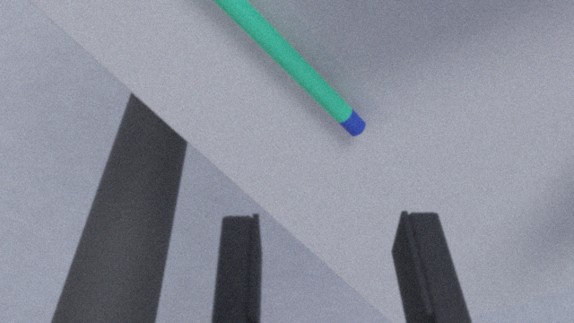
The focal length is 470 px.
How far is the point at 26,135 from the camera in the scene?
3.683 feet

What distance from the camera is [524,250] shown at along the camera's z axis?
0.295m

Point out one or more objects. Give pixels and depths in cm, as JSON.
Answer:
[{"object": "pen", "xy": [292, 63], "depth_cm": 18.4}]

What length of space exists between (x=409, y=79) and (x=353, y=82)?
24 millimetres

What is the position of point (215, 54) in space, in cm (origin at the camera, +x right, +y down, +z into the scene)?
(-2.9, -4.3, 19.0)

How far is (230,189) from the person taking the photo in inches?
50.32

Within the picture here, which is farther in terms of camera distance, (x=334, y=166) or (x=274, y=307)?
(x=274, y=307)

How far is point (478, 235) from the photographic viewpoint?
0.925ft

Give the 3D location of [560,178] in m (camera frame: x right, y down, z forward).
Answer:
(0.145, 0.009, 0.249)

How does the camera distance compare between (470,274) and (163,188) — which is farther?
(163,188)

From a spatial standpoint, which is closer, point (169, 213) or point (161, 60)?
point (161, 60)

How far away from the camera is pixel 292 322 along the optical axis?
1.820 m

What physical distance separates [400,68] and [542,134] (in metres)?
0.085

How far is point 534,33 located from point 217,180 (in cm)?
110.6

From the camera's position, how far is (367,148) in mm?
229

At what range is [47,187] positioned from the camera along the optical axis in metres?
1.248

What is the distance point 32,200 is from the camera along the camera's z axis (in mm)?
1283

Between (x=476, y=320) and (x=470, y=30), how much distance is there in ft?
6.331
